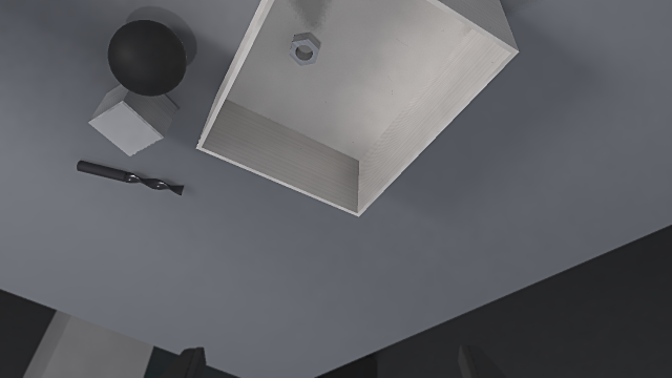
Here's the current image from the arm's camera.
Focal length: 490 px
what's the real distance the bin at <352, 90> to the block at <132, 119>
roughly 14 centimetres
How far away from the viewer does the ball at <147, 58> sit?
roughly 26 centimetres
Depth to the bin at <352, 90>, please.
roughly 31 centimetres
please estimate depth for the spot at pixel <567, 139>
roughly 33 centimetres
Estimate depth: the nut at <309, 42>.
roughly 28 centimetres
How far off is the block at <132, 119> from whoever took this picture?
roughly 30 centimetres
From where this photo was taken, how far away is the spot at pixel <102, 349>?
roughly 170 centimetres
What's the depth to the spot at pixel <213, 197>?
roughly 40 centimetres
